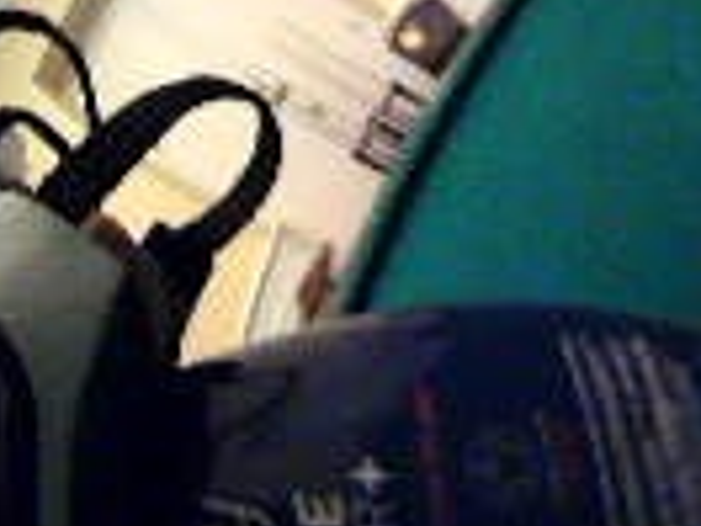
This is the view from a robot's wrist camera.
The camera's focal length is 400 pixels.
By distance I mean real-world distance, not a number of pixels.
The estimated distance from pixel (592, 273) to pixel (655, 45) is 0.23 m.
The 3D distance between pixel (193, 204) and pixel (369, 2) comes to 1.86 m.
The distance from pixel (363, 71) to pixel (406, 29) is 0.48 m.
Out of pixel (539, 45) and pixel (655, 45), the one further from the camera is pixel (539, 45).
